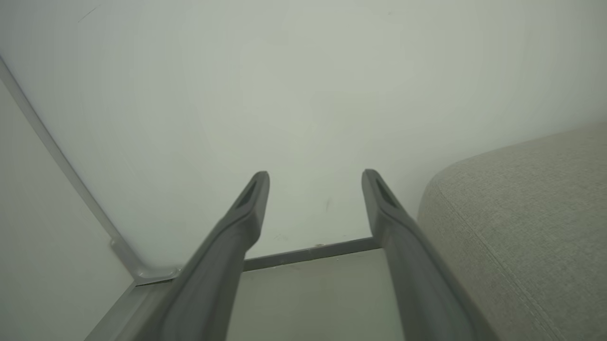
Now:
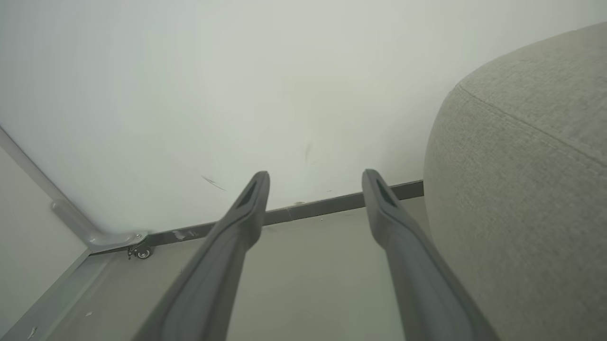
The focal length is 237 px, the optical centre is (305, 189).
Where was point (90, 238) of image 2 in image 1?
[139, 272]
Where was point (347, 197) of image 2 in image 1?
[359, 241]
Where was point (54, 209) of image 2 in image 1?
[112, 246]
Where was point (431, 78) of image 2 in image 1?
[421, 157]
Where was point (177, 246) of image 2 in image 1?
hidden
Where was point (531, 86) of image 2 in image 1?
[469, 195]
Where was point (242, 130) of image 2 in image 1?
[278, 189]
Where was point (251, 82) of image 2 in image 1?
[289, 157]
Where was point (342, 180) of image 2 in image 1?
[354, 227]
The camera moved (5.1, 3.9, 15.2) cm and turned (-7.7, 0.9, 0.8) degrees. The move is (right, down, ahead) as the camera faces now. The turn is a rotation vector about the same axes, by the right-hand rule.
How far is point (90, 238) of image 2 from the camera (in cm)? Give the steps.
Same point in image 1: (139, 272)
Lens distortion: too large to triangulate
Depth ≈ 70.4 cm
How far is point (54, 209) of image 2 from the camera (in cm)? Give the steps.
Same point in image 1: (112, 246)
Lens distortion: too large to triangulate
Depth ≈ 64.7 cm
